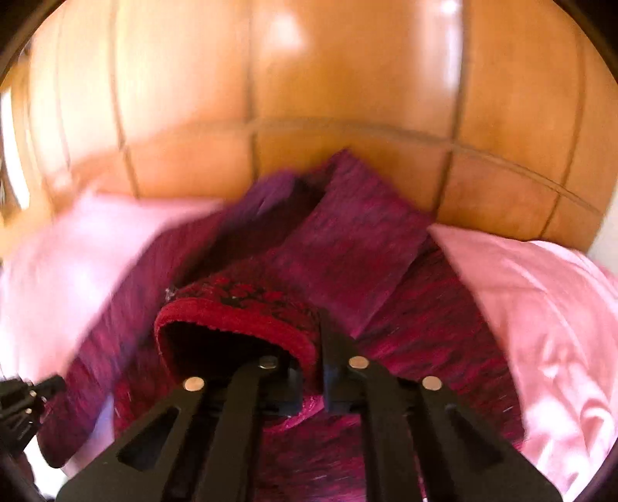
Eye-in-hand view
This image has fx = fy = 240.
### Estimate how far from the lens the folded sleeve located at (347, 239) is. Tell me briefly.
It's 26.3 cm away.

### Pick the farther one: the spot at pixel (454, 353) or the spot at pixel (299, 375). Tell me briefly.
The spot at pixel (454, 353) is the more distant one.

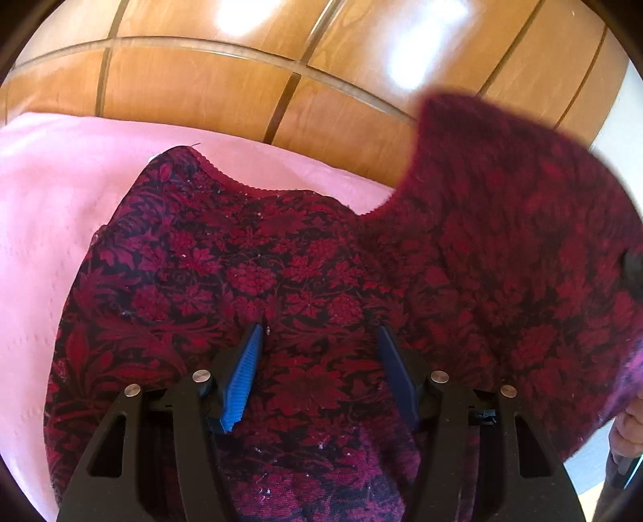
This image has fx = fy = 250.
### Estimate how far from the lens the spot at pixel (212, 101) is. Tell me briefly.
It's 34.3 cm away.

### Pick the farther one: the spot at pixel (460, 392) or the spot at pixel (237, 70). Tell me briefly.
The spot at pixel (237, 70) is the more distant one.

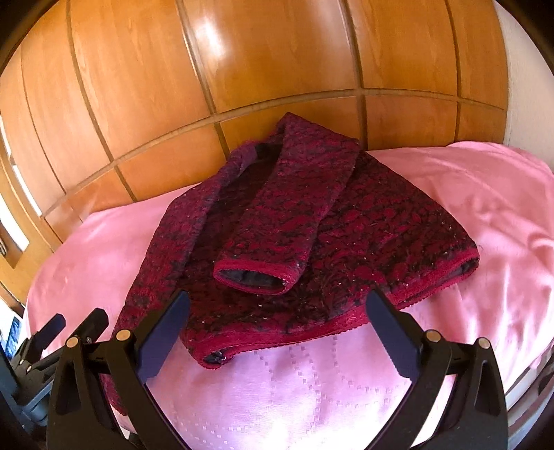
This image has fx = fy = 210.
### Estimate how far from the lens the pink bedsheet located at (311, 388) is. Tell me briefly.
It's 14.6 cm away.

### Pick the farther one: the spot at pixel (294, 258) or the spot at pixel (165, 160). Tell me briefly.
The spot at pixel (165, 160) is the more distant one.

